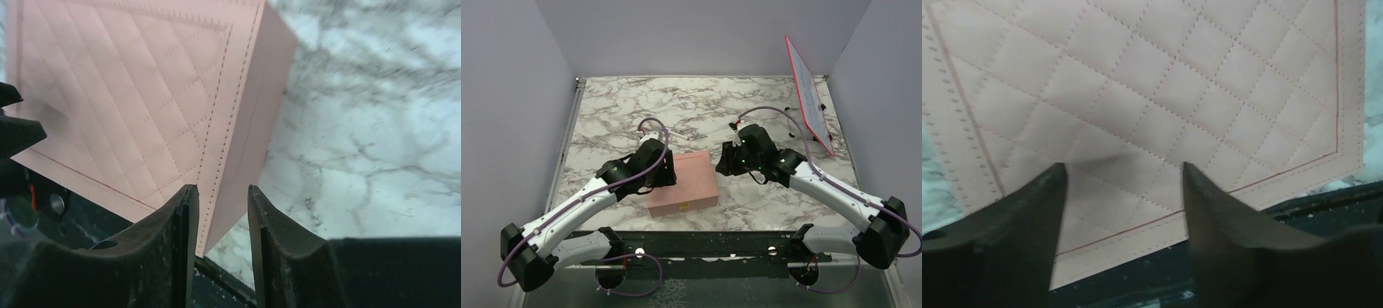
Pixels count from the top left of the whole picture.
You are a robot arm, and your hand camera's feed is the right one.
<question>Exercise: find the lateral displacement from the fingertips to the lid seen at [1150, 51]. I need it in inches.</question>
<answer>Right: 0.5 in.</answer>
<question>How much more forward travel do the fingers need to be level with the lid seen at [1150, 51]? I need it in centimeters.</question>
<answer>4.6 cm.</answer>
